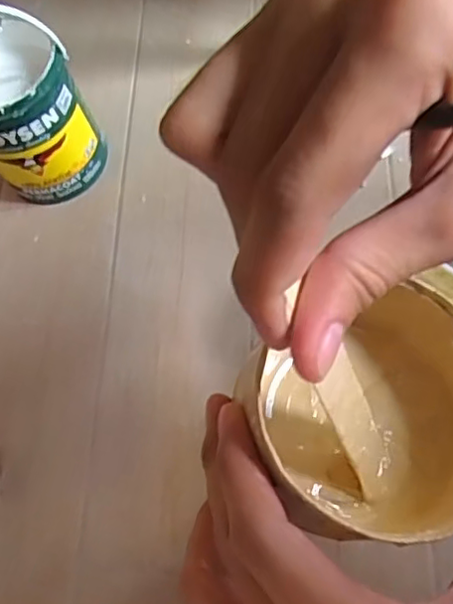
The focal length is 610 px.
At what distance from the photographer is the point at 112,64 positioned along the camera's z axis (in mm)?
1146

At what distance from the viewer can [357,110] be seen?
119 mm

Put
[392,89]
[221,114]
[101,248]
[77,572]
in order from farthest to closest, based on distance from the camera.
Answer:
[101,248] → [77,572] → [221,114] → [392,89]

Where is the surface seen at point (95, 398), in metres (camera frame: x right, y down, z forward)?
(-0.157, 0.117, 0.744)

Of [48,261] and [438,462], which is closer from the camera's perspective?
[438,462]

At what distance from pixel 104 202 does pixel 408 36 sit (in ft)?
2.682

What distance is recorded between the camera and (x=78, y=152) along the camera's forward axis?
34.73 inches

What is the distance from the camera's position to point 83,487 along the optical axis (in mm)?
727

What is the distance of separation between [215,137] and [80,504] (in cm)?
66.1

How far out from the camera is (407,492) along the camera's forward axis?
21.0 cm

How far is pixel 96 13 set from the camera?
1141mm

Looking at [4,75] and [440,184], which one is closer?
[440,184]

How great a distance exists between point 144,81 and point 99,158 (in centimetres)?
21.1

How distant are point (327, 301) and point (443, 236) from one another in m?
0.033

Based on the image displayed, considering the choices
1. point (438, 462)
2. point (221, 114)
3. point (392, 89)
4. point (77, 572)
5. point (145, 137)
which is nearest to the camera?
point (392, 89)

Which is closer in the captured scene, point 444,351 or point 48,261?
point 444,351

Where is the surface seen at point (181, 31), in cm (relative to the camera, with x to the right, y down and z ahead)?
(-7.9, -48.2, 110.4)

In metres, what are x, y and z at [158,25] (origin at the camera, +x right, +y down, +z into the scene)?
(-0.122, -0.501, 1.125)

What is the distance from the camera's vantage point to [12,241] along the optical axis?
916 millimetres

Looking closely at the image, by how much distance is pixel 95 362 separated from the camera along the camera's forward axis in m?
0.757

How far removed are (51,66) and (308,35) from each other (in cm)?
75.3

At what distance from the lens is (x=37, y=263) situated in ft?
2.856
